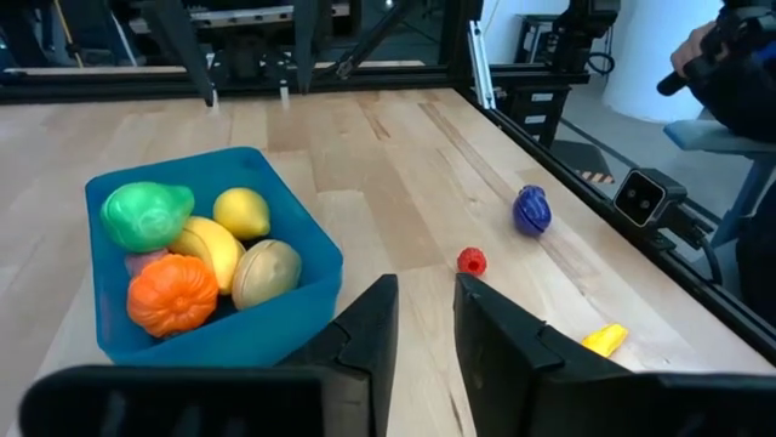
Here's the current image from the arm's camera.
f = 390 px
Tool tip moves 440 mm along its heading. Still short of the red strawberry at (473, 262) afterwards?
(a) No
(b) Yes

(a)

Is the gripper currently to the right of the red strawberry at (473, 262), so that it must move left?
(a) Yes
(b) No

(b)

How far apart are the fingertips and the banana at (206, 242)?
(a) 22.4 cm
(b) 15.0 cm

(a)

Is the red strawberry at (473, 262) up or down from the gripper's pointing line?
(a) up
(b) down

(b)

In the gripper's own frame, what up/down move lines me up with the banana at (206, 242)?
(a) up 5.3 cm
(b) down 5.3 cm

(b)

